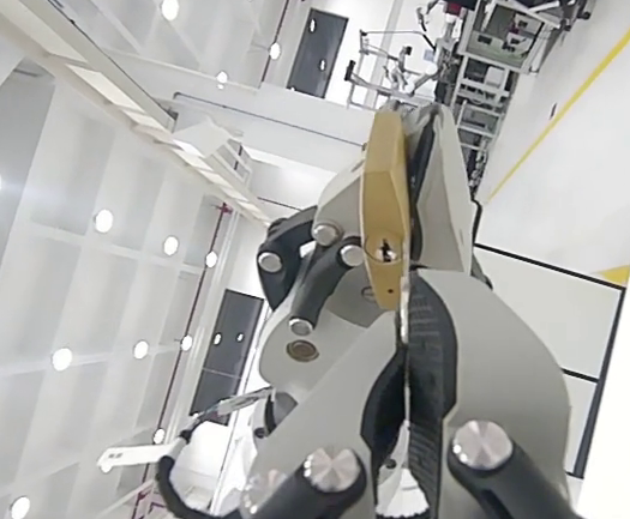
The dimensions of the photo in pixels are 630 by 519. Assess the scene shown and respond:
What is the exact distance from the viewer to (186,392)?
20.991 feet

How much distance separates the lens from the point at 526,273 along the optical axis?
209.8cm

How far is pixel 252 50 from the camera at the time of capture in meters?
6.591

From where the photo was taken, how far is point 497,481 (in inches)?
2.95

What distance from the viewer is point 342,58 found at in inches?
253.51

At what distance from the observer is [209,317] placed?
6.532 metres

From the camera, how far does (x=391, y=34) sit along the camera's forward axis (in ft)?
20.704

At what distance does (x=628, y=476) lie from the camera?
39.4cm

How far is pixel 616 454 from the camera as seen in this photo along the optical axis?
421 millimetres
